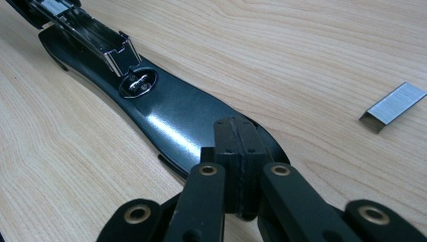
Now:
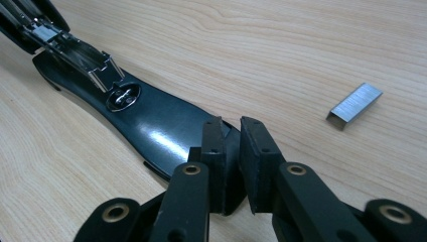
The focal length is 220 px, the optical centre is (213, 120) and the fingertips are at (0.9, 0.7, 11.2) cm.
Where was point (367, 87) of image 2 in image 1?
[408, 87]
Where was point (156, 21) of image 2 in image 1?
[173, 4]
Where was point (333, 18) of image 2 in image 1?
[367, 11]
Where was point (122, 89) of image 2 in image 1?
[136, 74]
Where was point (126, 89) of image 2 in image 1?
[141, 74]
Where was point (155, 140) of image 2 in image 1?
[173, 133]
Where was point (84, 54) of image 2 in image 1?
[96, 33]
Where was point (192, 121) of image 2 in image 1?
[214, 115]
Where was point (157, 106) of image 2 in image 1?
[175, 96]
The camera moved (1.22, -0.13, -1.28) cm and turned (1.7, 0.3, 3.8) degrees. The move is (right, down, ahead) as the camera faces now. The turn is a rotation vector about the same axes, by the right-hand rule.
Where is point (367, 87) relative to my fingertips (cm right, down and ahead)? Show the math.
Match in image 1: (408, 87)
Lens distortion: small
Without the rotation = (408, 87) rotated by (-1.7, -0.3, -3.8) degrees = (403, 81)
Parallax in x = 403 - 367 = 36 px
Pixels from centre = 403 - 213 = 190 px
Depth = (focal length * move right - pixels from centre * move ahead) / parallax = (220 * 1.22 - 190 * (-1.28)) / 36 = (268.4 - (-243.2)) / 36 = 511.6 / 36 = 14.2 cm
Right of the camera ~ 10.1 cm
Down from the camera ~ -2.2 cm
From the fingertips = (right, down, depth) - fingertips = (10.1, -2.2, 14.2) - (0.9, 0.7, 11.2) = (9.2, -2.9, 3.0) cm
Between the fingers? no
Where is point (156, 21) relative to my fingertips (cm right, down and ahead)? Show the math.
Match in image 1: (173, 4)
Lens distortion: small
Without the rotation = (173, 4) rotated by (-1.7, -0.3, -3.8) degrees = (165, 15)
Parallax in x = 165 - 156 = 9 px, too small to triangulate
Depth by eye ~ 24.5 cm
Right of the camera = (x - centre x) * depth / focal length = (156 - 213) * 24.5 / 220 = -6.3 cm
Down from the camera = (y - centre y) * depth / focal length = (21 - 120) * 24.5 / 220 = -11.0 cm
From the fingertips = (right, down, depth) - fingertips = (-6.3, -11.0, 24.5) - (0.9, 0.7, 11.2) = (-7.2, -11.7, 13.3) cm
Between the fingers? no
